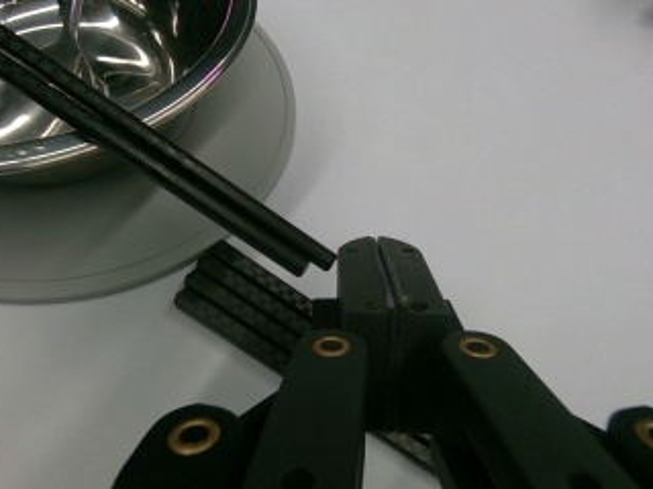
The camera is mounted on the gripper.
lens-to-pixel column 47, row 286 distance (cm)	13.3
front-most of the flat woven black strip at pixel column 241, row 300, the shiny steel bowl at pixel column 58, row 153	shiny steel bowl
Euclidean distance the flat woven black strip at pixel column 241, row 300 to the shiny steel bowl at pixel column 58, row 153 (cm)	6.4
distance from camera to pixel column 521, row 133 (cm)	19.7
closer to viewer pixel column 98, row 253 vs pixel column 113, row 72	pixel column 98, row 253
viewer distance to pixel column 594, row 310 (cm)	16.1
